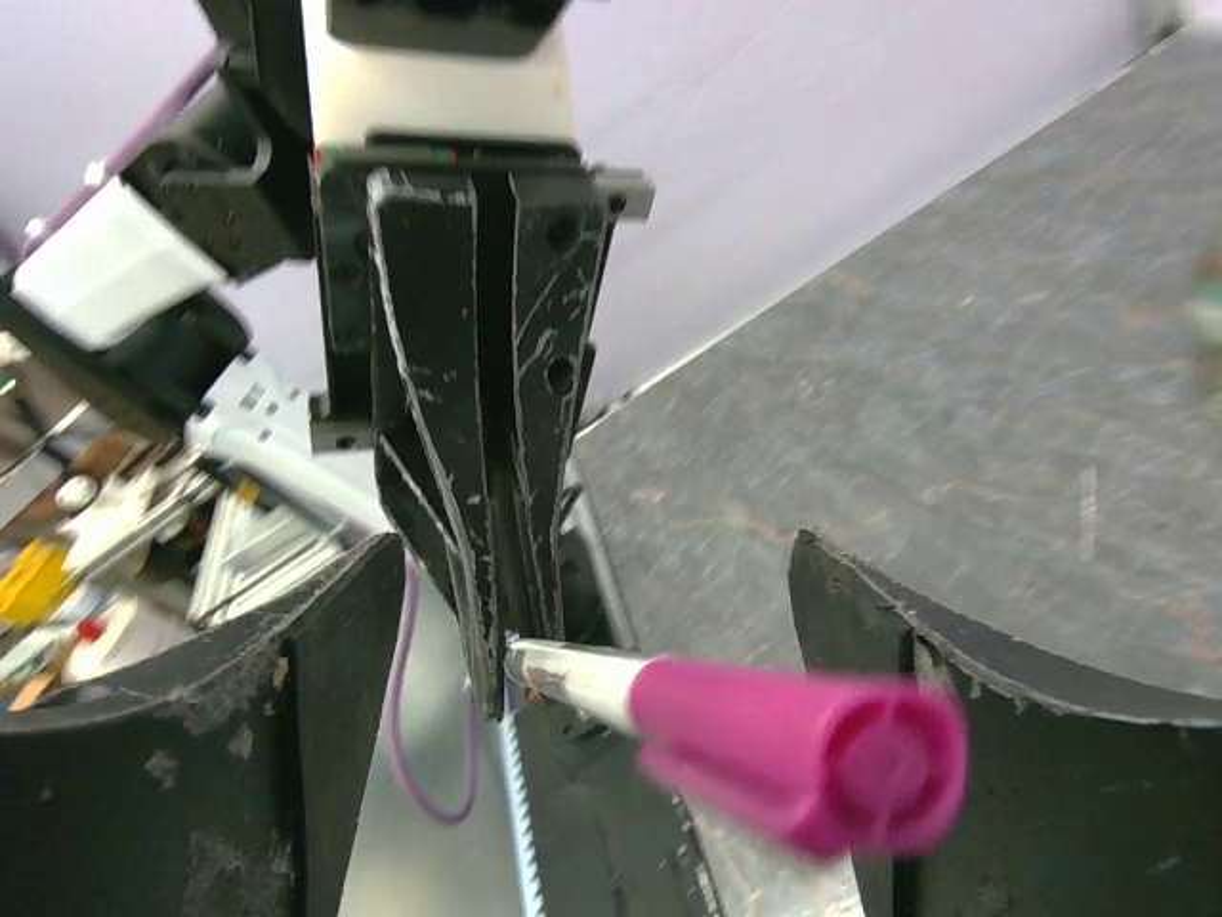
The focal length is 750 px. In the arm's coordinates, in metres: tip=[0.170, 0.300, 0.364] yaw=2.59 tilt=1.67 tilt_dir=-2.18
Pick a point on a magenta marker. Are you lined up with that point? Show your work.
Magenta marker: pixel (833, 765)
Going straight down, the gripper lands: below the picture
Error right in the picture ≈ 0.046 m
Error up in the picture ≈ -0.070 m, ignoring height (the point only appears above the landing spot because of the viewpoint)
Picture right, in the arm's axes = (cos(yaw), sin(yaw)) = (cos(2.59), sin(2.59)) = (-0.852, 0.524)
Picture up, in the arm's axes = (-sin(yaw), cos(yaw)) = (-0.524, -0.852)
Move = error right · picture right + error up · picture up = 0.046 · (-0.852, 0.524) + (-0.070) · (-0.524, -0.852) = (-0.003, 0.084) m
Goal = tip + move = (0.170, 0.300) + (-0.003, 0.084) = (0.167, 0.384) m
Distance to move = √((-0.003)² + 0.084²) = 0.084 m
Lined up (within 0.02 m)? 0.084 ≥ 0.02, so no
